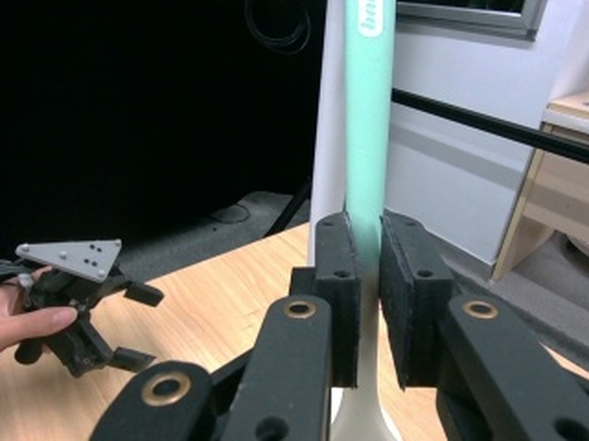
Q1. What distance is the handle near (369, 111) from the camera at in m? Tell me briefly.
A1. 0.09 m, roughly.

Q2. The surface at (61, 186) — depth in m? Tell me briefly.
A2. Depth: 1.37 m.

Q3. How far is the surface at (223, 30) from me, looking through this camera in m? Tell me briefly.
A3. Approximately 1.45 m.

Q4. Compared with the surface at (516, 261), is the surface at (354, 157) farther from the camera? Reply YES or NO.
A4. NO.

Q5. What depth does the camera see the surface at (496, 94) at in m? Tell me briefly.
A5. 1.33 m from the camera.

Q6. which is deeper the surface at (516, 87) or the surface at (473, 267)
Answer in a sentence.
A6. I think the surface at (473, 267).

